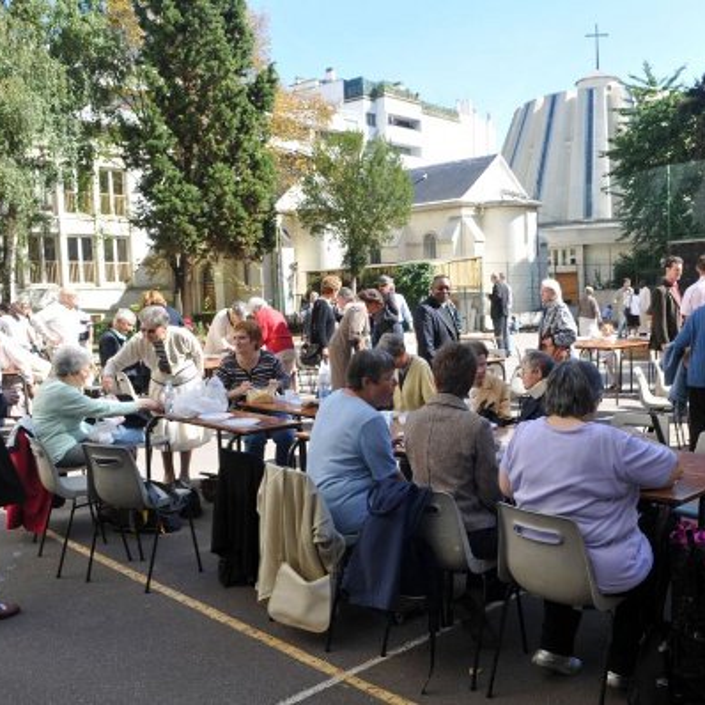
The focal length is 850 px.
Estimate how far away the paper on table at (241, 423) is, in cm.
580.1
